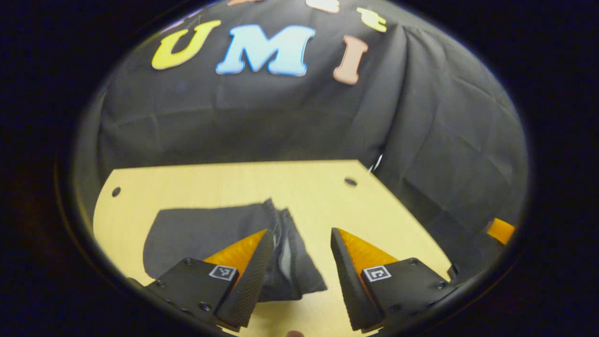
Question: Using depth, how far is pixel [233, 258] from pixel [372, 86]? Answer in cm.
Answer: Roughly 98.3cm in a straight line.

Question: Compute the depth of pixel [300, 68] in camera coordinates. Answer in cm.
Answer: Maybe 54.7cm.

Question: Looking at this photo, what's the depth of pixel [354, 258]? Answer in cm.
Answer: I'd say 8.5cm.

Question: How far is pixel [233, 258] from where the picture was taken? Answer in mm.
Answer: About 85mm from the camera.

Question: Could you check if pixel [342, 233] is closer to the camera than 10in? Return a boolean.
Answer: true

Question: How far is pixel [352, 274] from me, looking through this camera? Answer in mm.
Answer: 67mm from the camera.

